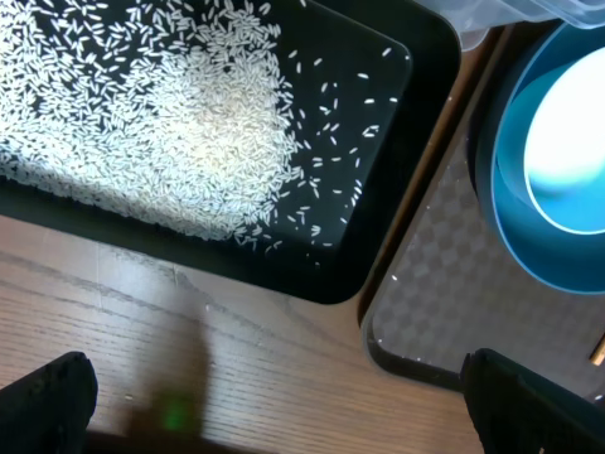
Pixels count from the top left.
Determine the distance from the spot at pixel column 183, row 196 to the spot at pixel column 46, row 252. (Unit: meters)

The distance is about 0.100 m.

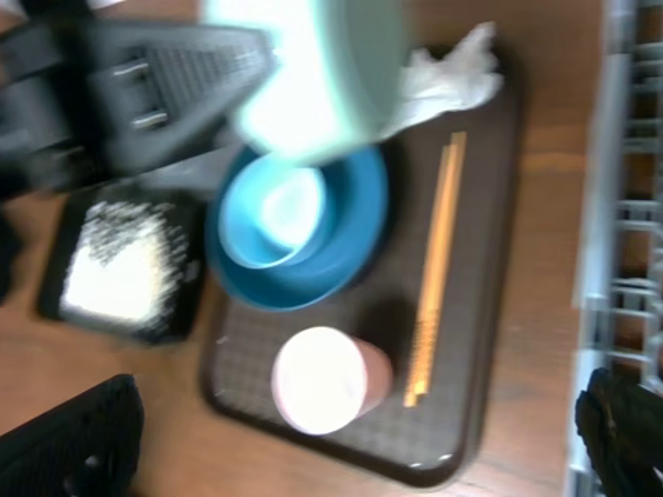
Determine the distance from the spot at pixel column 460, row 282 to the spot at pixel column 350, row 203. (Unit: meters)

The distance is about 0.139 m.

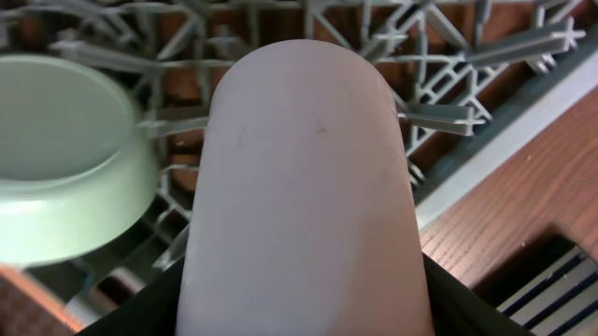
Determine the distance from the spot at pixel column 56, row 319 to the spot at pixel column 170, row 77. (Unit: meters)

The distance is about 0.256 m.

